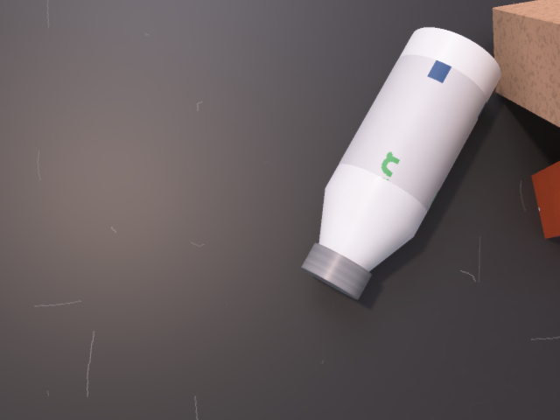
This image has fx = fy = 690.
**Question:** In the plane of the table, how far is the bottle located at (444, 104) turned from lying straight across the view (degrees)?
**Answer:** 60

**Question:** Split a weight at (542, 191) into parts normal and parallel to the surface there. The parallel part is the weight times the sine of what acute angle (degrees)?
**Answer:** 90

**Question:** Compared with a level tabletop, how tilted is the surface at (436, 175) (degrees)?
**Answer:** 50

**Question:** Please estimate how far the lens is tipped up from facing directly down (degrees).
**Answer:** 8

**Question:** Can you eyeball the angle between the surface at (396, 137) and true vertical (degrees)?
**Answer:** 75

